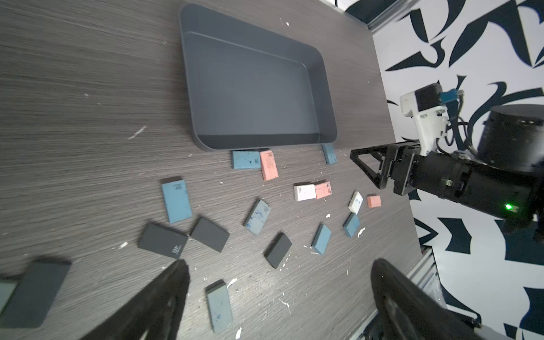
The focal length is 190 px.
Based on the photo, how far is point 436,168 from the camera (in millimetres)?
251

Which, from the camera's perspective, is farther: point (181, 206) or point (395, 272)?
point (181, 206)

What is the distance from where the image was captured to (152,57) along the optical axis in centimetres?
24.8

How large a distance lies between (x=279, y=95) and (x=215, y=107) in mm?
133

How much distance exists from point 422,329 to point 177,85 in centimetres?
30.9

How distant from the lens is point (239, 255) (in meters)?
0.28

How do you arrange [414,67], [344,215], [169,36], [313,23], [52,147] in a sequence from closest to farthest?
[52,147] → [169,36] → [344,215] → [313,23] → [414,67]

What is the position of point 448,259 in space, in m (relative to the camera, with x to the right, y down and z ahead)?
(0.559, 0.266, 0.600)

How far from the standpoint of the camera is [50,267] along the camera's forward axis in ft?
0.56

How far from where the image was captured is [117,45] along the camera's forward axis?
228 mm

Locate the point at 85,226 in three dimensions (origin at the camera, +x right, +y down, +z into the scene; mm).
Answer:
(-183, 52, 194)

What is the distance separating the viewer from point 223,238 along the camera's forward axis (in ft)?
0.84

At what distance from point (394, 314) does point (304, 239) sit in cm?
27.2

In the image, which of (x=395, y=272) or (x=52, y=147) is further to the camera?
(x=52, y=147)

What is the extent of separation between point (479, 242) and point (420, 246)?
151mm

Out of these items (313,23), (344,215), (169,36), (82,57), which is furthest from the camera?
(313,23)

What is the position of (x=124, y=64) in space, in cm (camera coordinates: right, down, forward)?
(-17.8, -11.9, 23.0)

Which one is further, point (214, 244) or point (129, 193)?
point (214, 244)

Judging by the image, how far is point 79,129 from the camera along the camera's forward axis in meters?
0.20

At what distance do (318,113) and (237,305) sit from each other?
353 millimetres

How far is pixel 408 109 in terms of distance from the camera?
0.894 feet

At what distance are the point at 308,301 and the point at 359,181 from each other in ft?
0.91

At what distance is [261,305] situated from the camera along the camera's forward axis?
0.28m
